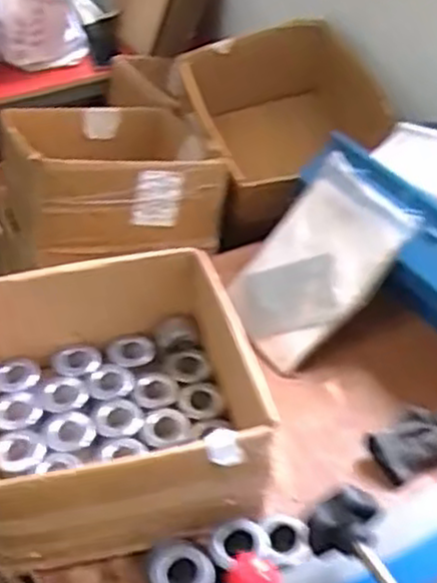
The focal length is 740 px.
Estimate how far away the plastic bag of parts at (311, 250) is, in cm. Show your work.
Endpoints: (376, 190), (256, 350)
Actual size ≈ 28.7 cm
Size in pixels = √((376 − 256)² + (350 − 190)²) = 200 px
Depth = focal length × actual size / size in pixels = 740 × 28.7 / 200 = 106.2 cm
